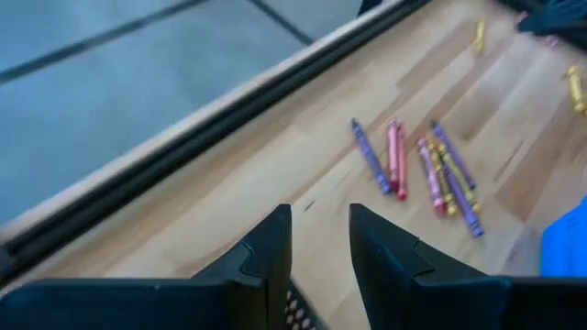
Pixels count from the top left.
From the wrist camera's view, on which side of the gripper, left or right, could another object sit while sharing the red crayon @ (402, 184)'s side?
Right.

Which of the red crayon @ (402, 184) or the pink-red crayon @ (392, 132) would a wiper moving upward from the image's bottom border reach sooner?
The red crayon.

